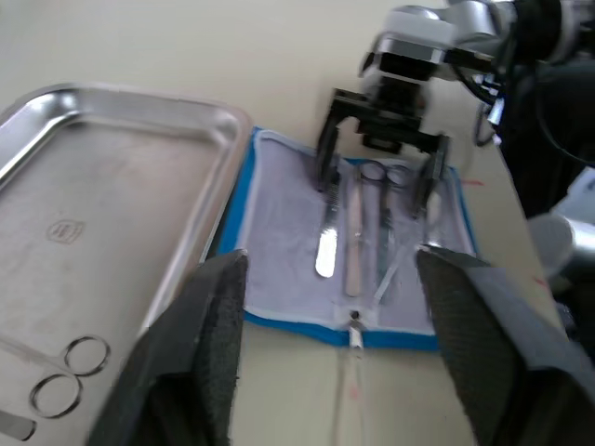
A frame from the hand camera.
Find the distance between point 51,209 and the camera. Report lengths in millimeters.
260 millimeters
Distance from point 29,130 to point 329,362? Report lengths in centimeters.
31.0 centimeters
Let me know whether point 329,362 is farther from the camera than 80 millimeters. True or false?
True
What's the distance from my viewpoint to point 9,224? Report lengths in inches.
9.8 inches
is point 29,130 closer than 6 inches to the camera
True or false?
False
